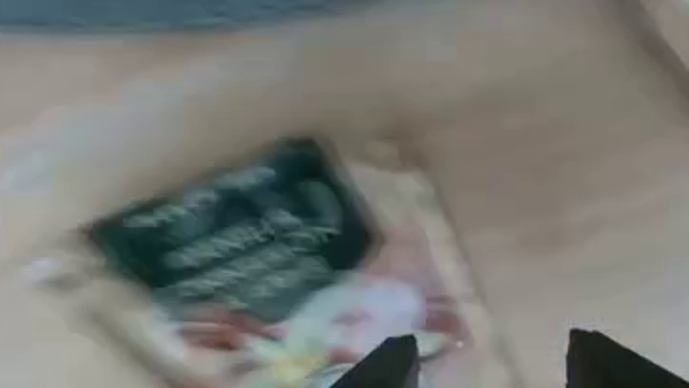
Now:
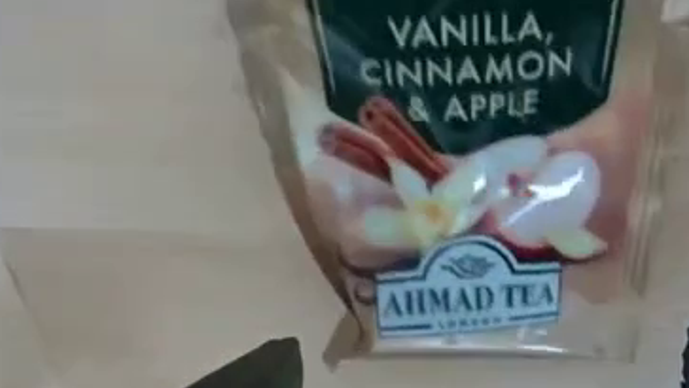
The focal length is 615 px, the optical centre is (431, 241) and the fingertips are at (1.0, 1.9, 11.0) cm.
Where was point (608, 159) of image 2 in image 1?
[413, 276]
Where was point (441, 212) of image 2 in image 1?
[300, 359]
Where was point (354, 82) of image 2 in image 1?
[177, 299]
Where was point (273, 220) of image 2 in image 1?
out of view
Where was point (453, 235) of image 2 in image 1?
[317, 372]
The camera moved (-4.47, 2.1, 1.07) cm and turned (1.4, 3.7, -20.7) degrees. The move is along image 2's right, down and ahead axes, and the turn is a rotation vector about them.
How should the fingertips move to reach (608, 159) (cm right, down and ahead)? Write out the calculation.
Match in image 1: (413, 276)
Lens distortion: small
With the camera's turn undone = (413, 276) rotated by (-1.4, -3.7, 20.7) degrees = (360, 275)
Parallax in x = 360 - 608 = -248 px
Pixels from centre = 360 - 431 = -71 px
Depth = (focal length * move right - pixels from centre * move ahead) / parallax = (615 * (-4.47) - (-71) * 1.07) / (-248) = (-2749.05 - (-75.97)) / (-248) = -2673.08 / (-248) = 10.8 cm
Right of the camera = (x - centre x) * depth / focal length = (608 - 431) * 10.8 / 615 = 3.1 cm
Down from the camera = (y - centre y) * depth / focal length = (159 - 241) * 10.8 / 615 = -1.4 cm
From the fingertips = (right, down, depth) - fingertips = (3.1, -1.4, 10.8) - (1.0, 1.9, 11.0) = (2.1, -3.3, -0.2) cm
Would closing now pinch that exact spot? no
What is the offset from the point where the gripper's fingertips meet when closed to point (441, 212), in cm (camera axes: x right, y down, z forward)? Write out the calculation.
Match in image 1: (300, 359)
Lens distortion: small
With the camera's turn undone = (300, 359) rotated by (-1.4, -3.7, 20.7) degrees = (221, 314)
Parallax in x = 221 - 441 = -220 px
Pixels from centre = 221 - 431 = -210 px
Depth = (focal length * move right - pixels from centre * move ahead) / parallax = (615 * (-4.47) - (-210) * 1.07) / (-220) = (-2749.05 - (-224.7)) / (-220) = -2524.35 / (-220) = 11.5 cm
Right of the camera = (x - centre x) * depth / focal length = (441 - 431) * 11.5 / 615 = 0.2 cm
Down from the camera = (y - centre y) * depth / focal length = (212 - 241) * 11.5 / 615 = -0.5 cm
From the fingertips = (right, down, depth) - fingertips = (0.2, -0.5, 11.5) - (1.0, 1.9, 11.0) = (-0.8, -2.4, 0.5) cm
Would closing now pinch that exact spot? no
